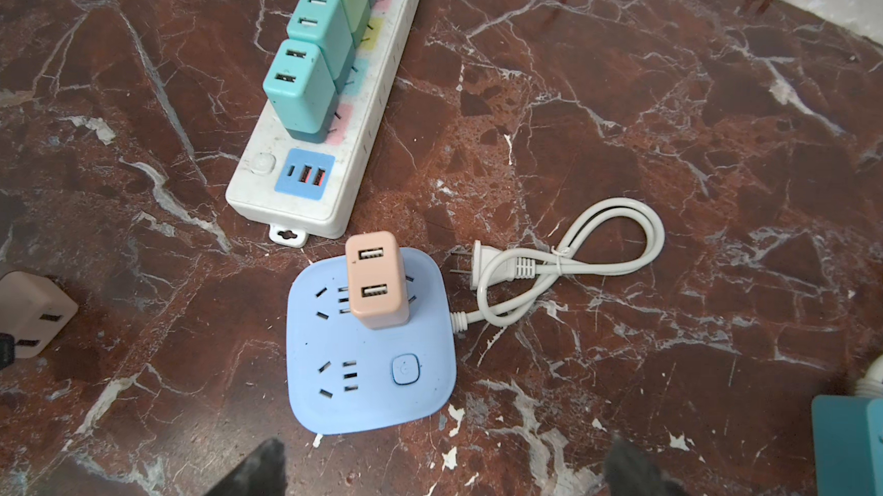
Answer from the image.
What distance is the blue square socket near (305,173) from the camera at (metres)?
0.243 metres
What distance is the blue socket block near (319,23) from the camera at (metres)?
0.221 metres
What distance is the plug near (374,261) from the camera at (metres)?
0.174 metres
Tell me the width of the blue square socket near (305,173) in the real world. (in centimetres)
3.2 centimetres
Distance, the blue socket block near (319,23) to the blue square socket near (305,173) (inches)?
3.5 inches
